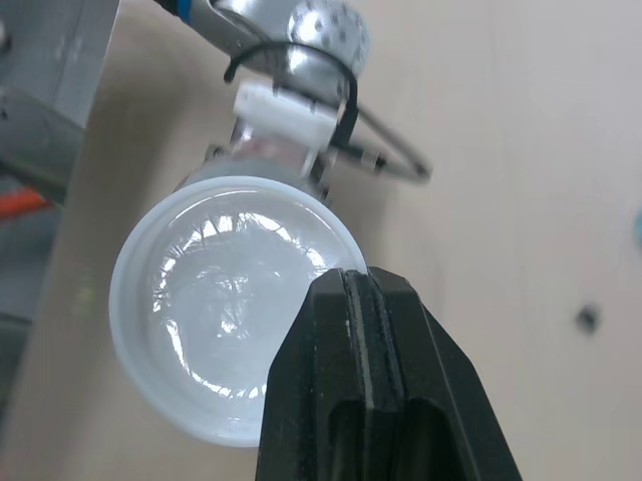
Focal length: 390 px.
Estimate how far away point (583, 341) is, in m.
0.351
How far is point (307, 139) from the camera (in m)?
0.216
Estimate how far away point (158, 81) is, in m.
0.300
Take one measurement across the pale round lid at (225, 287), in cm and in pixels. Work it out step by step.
True span ≈ 6.5 cm
Opposite edges: (153, 404), (289, 186)
Span in pixels = √((289 − 153)² + (404 − 186)²) = 257 px
